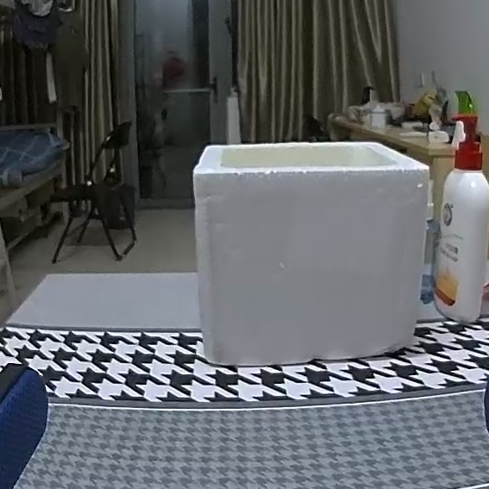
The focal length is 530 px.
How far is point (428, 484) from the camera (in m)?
0.272
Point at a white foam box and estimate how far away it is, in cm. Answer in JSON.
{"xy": [310, 235], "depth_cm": 39.1}
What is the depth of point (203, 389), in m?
0.385
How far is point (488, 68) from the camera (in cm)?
246.8
